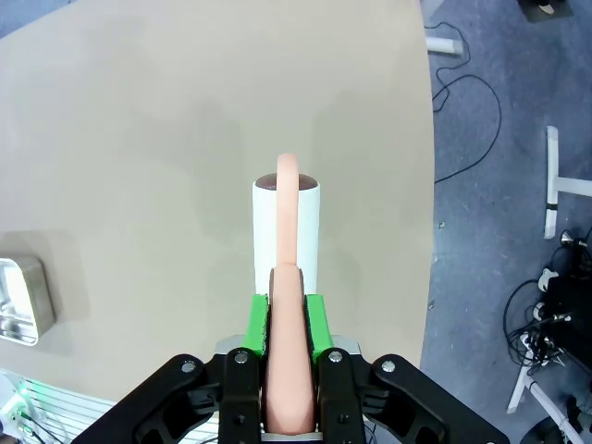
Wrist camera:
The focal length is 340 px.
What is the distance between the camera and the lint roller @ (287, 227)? About 16.3 centimetres from the camera.
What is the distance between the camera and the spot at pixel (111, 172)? About 36.0 centimetres from the camera.
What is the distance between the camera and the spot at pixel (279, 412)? About 9.0 centimetres from the camera.
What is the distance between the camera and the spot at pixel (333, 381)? About 9.2 centimetres from the camera.
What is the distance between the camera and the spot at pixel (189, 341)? About 39.2 centimetres from the camera.
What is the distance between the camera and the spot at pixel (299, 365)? About 10.5 centimetres from the camera.
